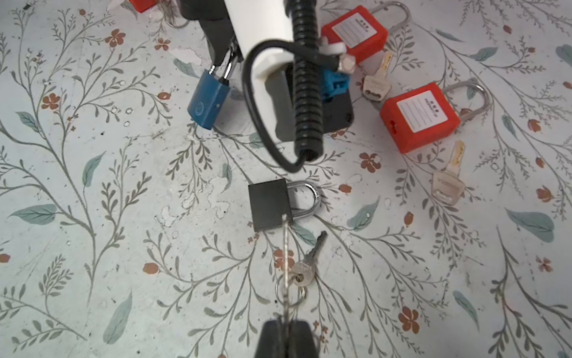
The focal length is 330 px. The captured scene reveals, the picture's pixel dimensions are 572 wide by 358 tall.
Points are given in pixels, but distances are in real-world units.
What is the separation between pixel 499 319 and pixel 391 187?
0.337 feet

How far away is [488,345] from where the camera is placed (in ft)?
0.705

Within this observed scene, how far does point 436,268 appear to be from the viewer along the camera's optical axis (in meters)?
0.231

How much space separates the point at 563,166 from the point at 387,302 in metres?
0.173

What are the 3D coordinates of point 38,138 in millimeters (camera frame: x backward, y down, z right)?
(-267, -32, -202)

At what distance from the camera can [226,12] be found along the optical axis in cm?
16.9

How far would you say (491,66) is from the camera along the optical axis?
0.286 m

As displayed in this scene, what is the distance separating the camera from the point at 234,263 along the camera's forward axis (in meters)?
0.233

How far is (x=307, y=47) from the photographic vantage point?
11.9cm

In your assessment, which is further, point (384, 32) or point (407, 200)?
point (384, 32)

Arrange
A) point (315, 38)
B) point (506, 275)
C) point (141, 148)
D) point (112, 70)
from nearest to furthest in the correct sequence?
point (315, 38), point (506, 275), point (141, 148), point (112, 70)

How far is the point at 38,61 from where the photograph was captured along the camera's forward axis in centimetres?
29.4

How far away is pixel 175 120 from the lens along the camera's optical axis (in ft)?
0.890

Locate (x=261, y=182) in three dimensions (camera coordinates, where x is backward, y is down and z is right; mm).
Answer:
(-252, 1, -19)

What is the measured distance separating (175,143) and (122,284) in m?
0.102

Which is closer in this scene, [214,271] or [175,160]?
[214,271]

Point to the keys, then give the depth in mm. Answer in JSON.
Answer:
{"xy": [300, 272], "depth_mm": 228}

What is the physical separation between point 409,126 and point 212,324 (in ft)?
0.619
